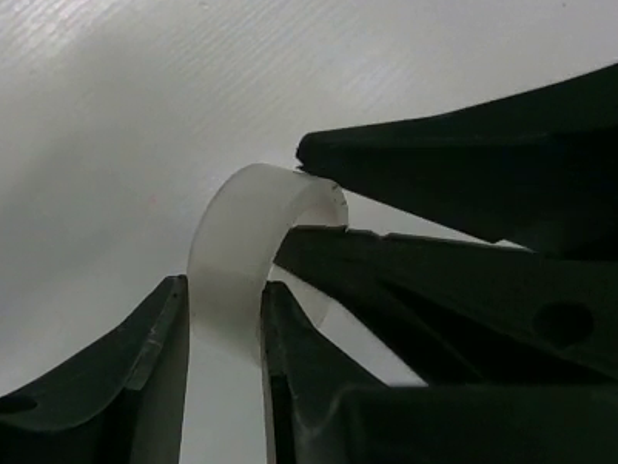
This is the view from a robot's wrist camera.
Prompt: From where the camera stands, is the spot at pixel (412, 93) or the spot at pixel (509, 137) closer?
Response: The spot at pixel (509, 137)

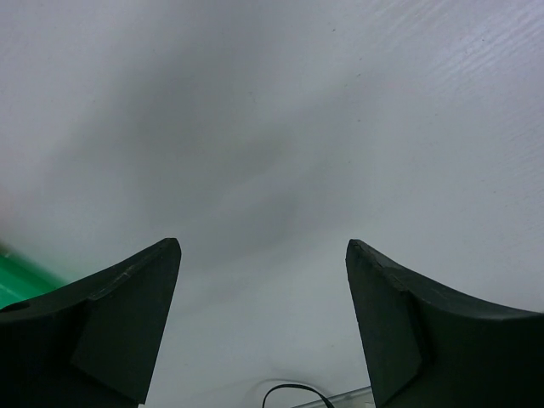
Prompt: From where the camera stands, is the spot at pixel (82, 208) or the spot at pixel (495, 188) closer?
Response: The spot at pixel (495, 188)

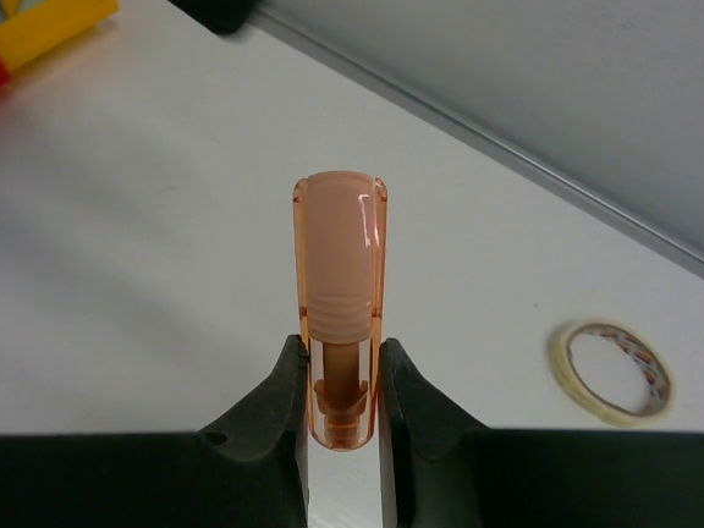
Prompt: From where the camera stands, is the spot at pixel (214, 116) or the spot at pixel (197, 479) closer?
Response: The spot at pixel (197, 479)

